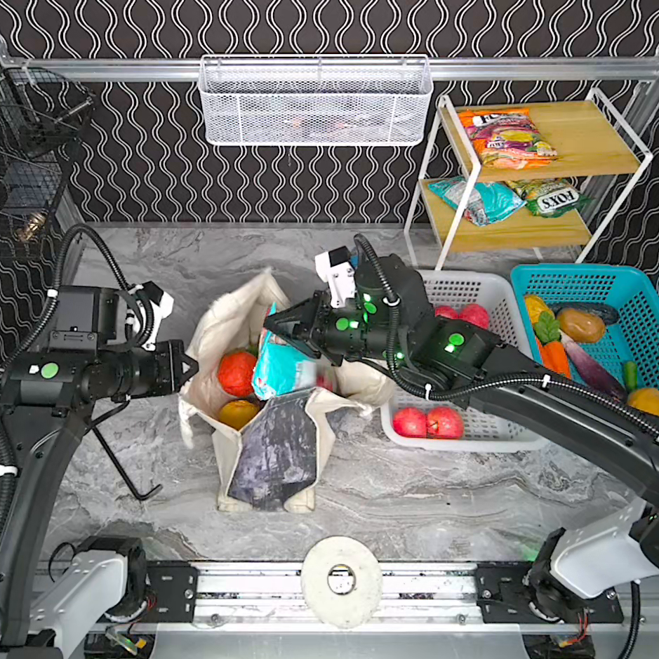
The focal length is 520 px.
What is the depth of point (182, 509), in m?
0.842
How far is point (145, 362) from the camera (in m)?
0.631
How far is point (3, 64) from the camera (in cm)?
91.8
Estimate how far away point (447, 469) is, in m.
0.878
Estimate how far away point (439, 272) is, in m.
1.015
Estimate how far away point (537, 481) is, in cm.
86.5
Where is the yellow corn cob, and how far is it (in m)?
(537, 305), 1.024 m
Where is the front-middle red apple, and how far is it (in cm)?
(443, 422), 86.4 cm
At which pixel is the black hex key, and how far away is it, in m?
(140, 497), 0.850 m
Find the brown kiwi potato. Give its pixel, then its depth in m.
(588, 330), 1.003 m
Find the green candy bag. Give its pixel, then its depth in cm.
(551, 197), 102.2 cm
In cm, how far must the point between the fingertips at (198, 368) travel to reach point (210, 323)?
6.9
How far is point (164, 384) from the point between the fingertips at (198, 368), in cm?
10.6
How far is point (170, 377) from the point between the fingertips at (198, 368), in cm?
10.9
